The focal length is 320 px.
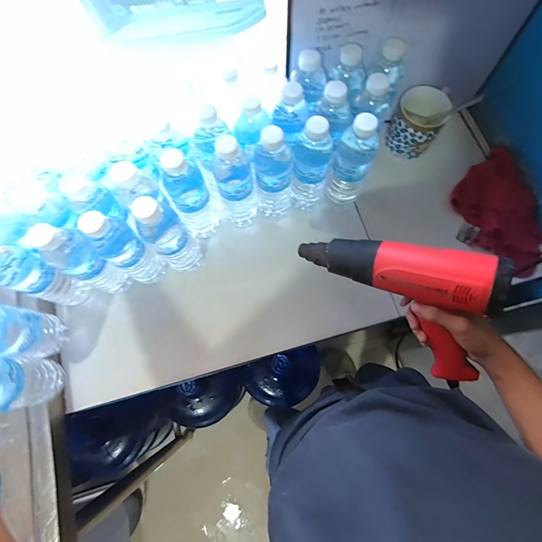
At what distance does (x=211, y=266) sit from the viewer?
1.936ft

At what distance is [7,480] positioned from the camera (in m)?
0.48

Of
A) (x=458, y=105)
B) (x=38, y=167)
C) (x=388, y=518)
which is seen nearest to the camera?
(x=388, y=518)

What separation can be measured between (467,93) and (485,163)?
153 millimetres

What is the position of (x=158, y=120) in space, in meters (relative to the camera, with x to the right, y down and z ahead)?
(-0.171, -0.229, 0.493)

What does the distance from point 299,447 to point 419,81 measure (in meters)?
0.64

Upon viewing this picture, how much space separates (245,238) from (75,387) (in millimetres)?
382

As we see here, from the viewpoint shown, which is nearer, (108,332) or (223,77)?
(223,77)

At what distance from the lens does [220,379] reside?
0.94 meters

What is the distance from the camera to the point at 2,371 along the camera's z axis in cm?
36.9

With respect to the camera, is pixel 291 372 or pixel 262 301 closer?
pixel 262 301

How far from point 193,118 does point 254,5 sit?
0.17 metres

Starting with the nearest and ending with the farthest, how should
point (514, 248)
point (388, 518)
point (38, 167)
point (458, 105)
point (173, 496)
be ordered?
point (388, 518) < point (38, 167) < point (514, 248) < point (458, 105) < point (173, 496)

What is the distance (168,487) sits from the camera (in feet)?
4.03

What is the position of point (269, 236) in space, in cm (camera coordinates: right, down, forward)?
(-0.3, -6.4, 60.5)

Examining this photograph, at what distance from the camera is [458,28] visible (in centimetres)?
51.2

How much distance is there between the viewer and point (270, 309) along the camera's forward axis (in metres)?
0.58

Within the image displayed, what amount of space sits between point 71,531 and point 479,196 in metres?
0.85

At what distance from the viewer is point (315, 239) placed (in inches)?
23.55

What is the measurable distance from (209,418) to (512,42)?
1.12 m

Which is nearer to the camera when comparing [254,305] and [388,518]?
[388,518]

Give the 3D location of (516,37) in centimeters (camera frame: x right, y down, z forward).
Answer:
(42.8, -40.6, 56.5)

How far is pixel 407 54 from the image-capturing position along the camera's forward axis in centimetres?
54.0
